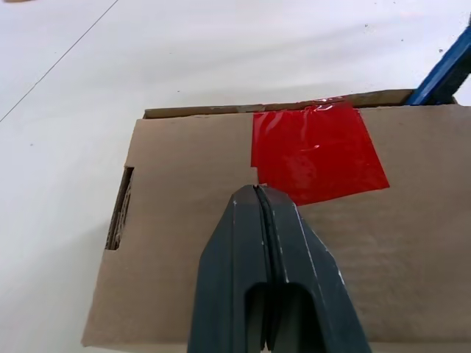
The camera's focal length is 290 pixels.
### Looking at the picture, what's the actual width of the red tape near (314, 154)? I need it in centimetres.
4.9cm

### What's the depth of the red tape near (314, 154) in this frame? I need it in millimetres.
114mm

